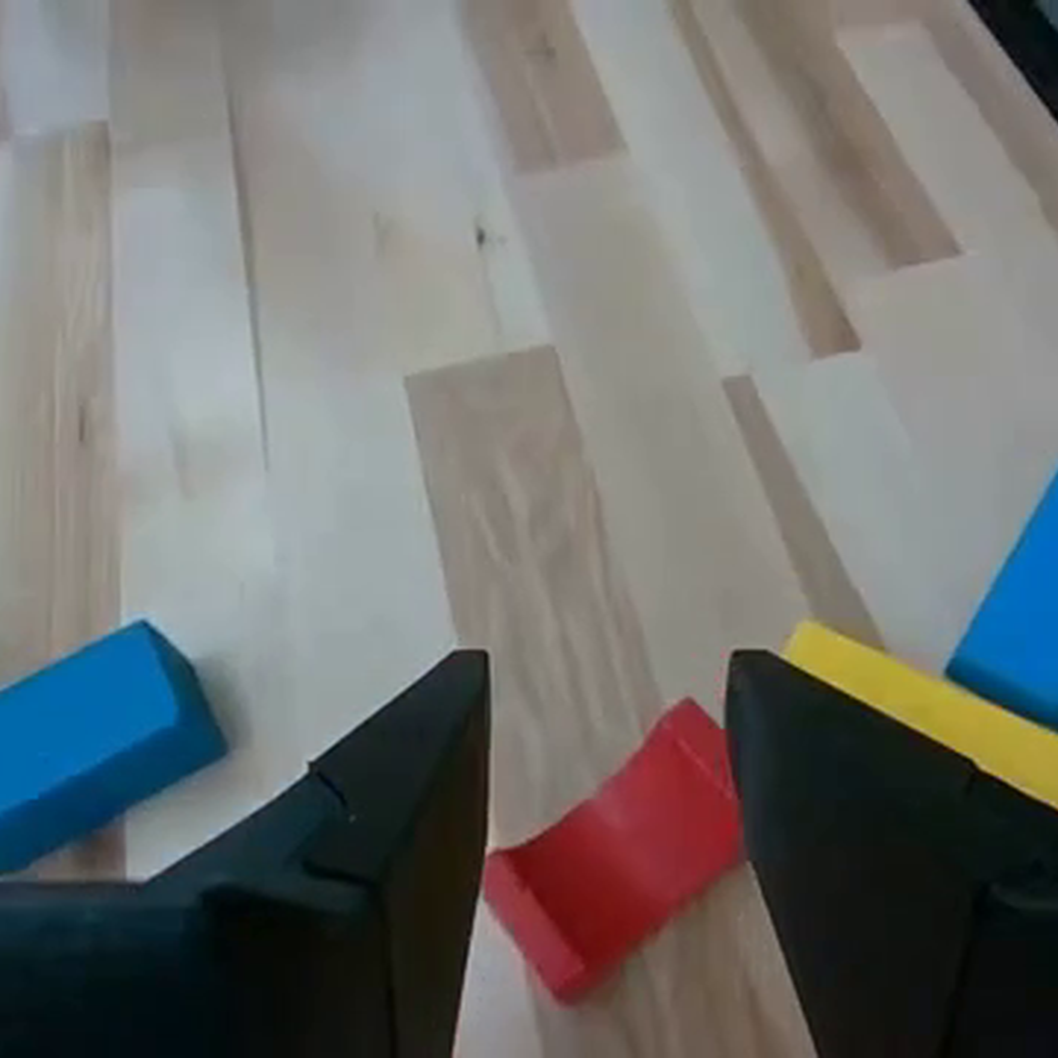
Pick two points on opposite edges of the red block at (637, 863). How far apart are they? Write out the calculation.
Physical size ≈ 3.0 cm
Opposite edges: (587, 800), (677, 912)
Size in the image = √((677 − 587)² + (912 − 800)²) = 144 px
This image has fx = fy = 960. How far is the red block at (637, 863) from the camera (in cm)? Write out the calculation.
Depth = focal length × physical size ÷ size in the image = 960 × 3.0 ÷ 144 = 20.0 cm
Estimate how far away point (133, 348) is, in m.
0.296
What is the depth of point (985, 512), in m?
0.251
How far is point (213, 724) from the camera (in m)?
0.229
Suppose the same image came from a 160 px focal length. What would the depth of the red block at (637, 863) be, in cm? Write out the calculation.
Depth = focal length × physical size ÷ size in the image = 160 × 3.0 ÷ 144 = 3.3 cm
